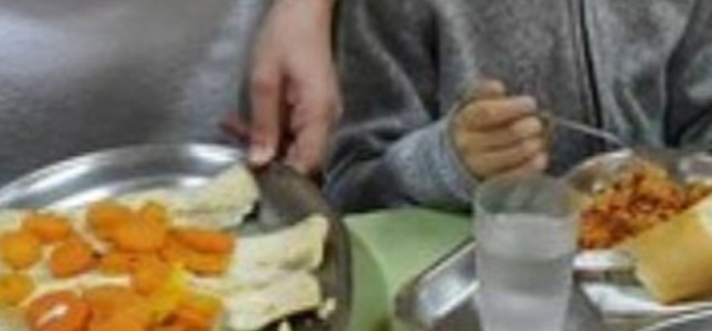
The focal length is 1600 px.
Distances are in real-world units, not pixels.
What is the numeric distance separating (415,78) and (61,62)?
1.09 feet

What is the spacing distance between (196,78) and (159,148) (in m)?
0.18

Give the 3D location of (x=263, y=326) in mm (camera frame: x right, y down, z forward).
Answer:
(-63, 110, 1093)

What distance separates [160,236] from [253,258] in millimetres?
70

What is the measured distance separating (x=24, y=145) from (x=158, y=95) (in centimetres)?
13

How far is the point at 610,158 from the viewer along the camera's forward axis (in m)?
1.36

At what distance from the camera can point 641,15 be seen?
1.53 metres

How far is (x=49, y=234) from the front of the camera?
3.88 feet

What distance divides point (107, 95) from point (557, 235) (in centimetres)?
53

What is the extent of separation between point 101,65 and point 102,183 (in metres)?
0.18

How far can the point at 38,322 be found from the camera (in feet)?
3.57

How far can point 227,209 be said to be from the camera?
4.09 ft

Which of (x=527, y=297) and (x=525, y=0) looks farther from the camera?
(x=525, y=0)

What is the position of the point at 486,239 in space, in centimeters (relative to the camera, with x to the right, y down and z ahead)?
(9, 5, 110)

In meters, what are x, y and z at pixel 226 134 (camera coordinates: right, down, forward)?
(-0.12, -0.03, 1.45)

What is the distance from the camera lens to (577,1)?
1510 mm

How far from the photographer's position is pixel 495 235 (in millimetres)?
1088

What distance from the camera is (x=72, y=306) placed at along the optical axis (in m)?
1.09

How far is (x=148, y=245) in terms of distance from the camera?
1169 mm

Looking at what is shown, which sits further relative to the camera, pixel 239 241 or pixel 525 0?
pixel 525 0

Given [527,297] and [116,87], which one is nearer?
[527,297]
